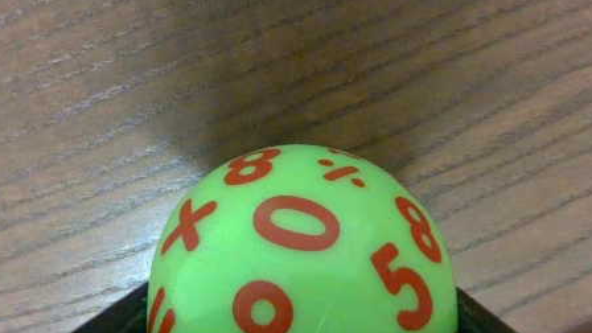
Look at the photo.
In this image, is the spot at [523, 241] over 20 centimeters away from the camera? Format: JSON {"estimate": false}
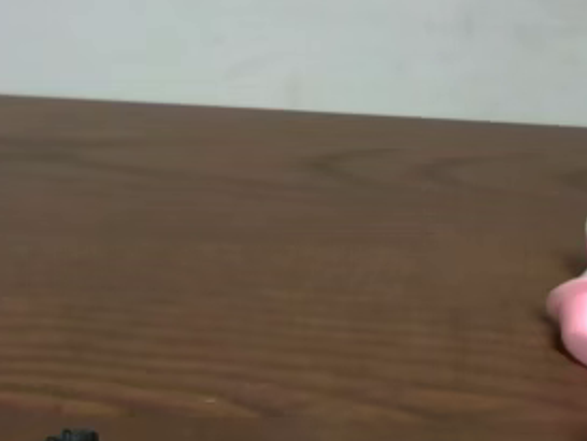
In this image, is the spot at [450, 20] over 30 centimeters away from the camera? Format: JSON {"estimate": true}
